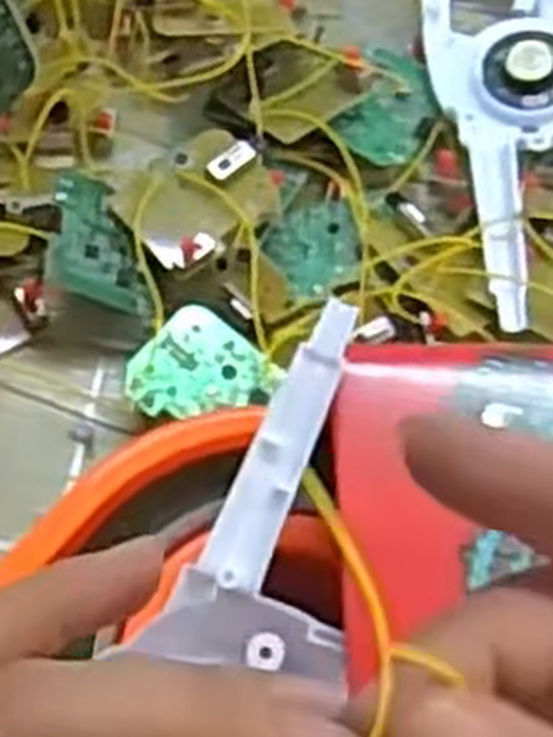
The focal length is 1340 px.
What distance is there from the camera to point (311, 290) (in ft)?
1.25

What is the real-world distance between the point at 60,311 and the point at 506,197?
131 mm

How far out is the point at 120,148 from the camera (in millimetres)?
407

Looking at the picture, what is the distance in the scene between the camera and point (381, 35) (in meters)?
0.43

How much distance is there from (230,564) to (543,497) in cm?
8.1

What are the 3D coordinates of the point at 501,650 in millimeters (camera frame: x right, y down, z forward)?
(32, 41, 204)

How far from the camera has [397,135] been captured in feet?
1.32

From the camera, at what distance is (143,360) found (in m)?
0.36

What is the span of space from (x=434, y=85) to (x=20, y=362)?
0.15 meters

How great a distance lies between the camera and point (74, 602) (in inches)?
8.67

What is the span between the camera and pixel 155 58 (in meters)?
0.40

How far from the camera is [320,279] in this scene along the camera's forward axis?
38.3 cm

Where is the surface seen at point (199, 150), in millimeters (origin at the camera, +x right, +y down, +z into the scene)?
(-23, -64, 388)

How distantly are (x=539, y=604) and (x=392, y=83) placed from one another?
0.775ft

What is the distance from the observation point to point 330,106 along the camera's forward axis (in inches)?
15.70

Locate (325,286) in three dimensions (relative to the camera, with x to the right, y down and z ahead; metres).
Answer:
(0.014, -0.023, 0.383)
